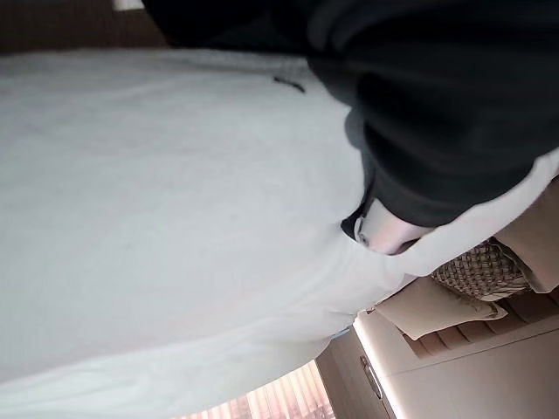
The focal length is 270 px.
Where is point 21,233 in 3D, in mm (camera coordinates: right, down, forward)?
(-113, 4, 117)

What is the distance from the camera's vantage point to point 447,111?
0.114 meters

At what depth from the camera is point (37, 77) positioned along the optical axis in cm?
10.5

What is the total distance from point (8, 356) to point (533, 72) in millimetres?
267

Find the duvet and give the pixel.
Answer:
[175,201]

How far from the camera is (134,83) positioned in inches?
4.55

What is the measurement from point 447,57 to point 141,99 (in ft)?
0.401

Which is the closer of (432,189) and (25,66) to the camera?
(25,66)

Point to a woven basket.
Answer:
(480, 271)

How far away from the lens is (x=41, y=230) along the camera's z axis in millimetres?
120

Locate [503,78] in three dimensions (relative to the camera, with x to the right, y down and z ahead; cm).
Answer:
(7.9, -5.4, 9.9)

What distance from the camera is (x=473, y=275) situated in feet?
3.877

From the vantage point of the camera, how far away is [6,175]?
107mm

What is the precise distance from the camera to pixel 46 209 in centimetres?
11.8

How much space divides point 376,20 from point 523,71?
2.19 inches

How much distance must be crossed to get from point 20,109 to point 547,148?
0.730 ft

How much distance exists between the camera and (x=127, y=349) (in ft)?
0.576
